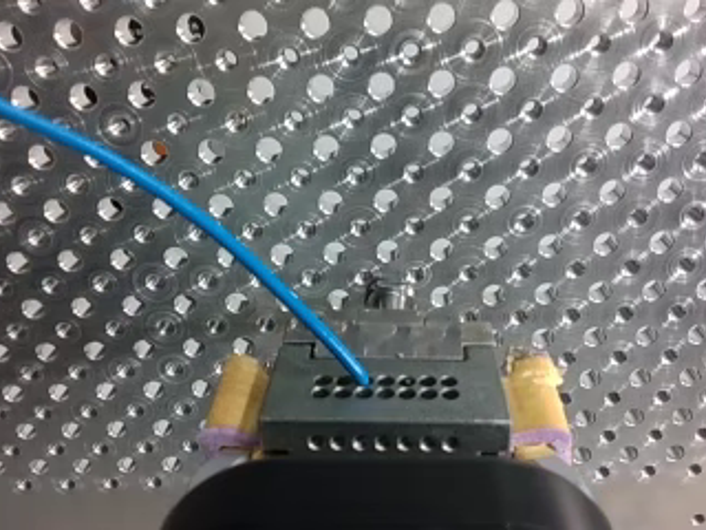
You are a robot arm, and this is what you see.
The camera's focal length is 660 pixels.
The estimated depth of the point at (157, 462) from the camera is 30 cm.
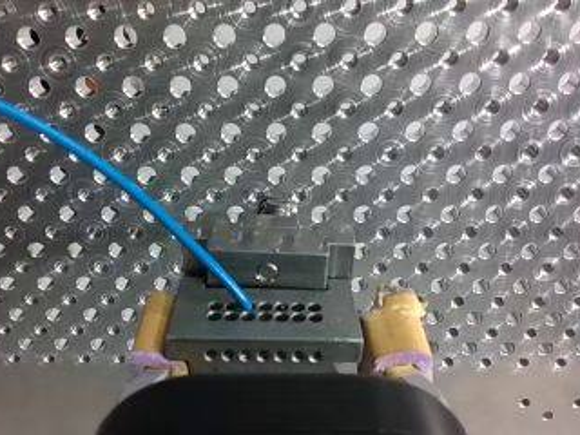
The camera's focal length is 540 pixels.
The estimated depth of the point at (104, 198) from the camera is 27 cm.
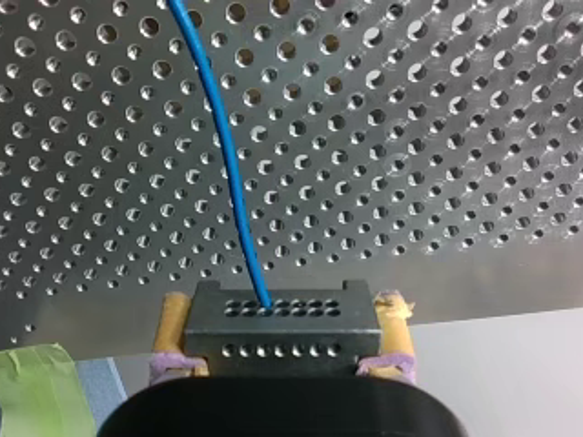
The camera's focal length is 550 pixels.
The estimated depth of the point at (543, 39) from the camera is 26 cm.
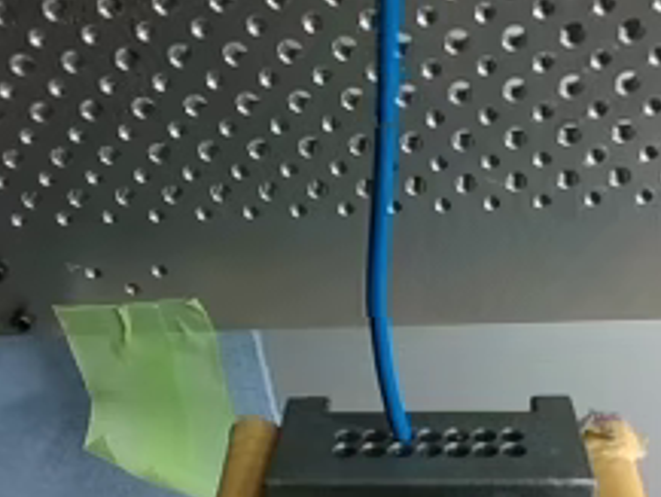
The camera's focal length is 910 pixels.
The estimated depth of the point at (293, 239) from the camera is 39 cm.
